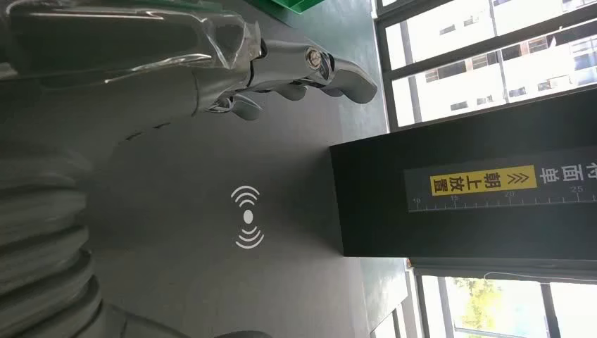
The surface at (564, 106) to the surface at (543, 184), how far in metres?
My estimate is 0.071 m.

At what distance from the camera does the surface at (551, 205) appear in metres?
Close to 0.272 m.

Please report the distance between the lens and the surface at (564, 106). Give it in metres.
About 0.268 m from the camera.

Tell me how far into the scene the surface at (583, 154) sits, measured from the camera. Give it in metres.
Roughly 0.259 m.

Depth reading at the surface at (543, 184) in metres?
Roughly 0.276 m from the viewpoint.

